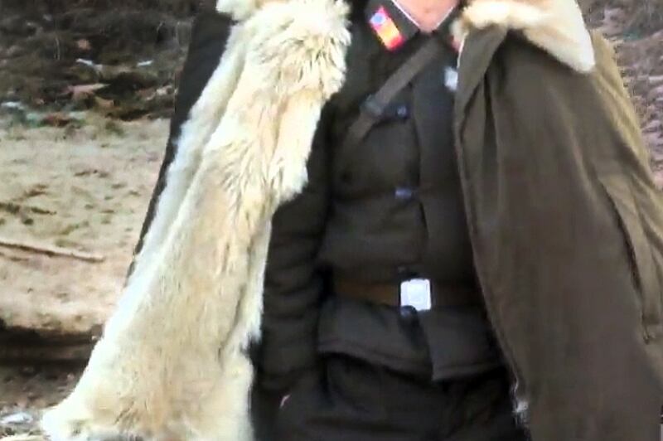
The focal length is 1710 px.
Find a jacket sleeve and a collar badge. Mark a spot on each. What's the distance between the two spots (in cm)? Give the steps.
Jacket sleeve: at (293, 279), depth ≈ 264.3 cm
Collar badge: at (386, 29), depth ≈ 258.9 cm
Gap in the image plane ≈ 40.7 cm
Depth gap = 264.3 - 258.9 = 5.4 cm
Distance = √(gap in the image plane² + depth gap²) = √(40.7² + 5.4²) = 41.1 cm
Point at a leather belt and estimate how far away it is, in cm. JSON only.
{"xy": [394, 293], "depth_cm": 261.6}
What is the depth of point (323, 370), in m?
2.702
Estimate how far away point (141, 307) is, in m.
2.671
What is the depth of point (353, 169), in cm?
257.7
